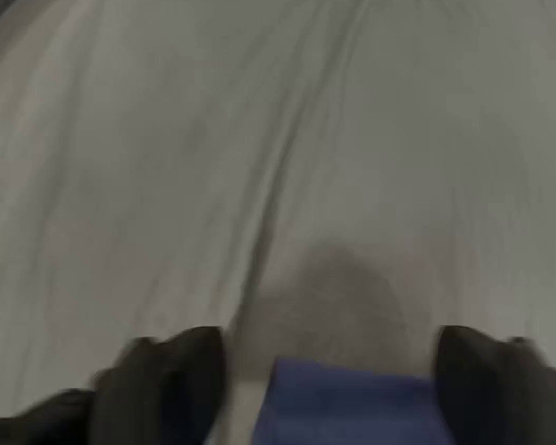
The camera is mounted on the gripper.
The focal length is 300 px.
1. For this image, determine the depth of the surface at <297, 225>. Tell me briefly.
It's about 0.132m away.
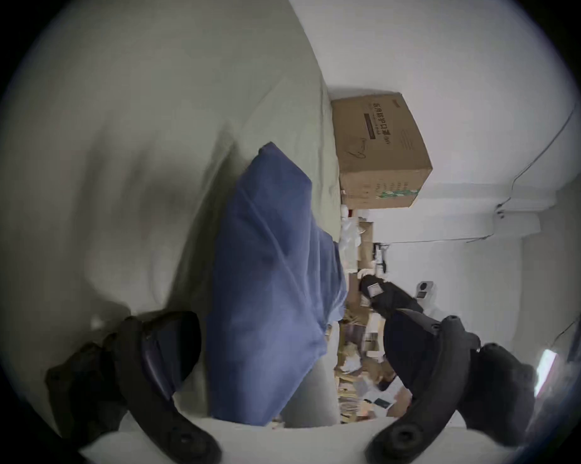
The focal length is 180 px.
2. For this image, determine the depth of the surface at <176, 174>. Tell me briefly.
It's about 0.072m away.
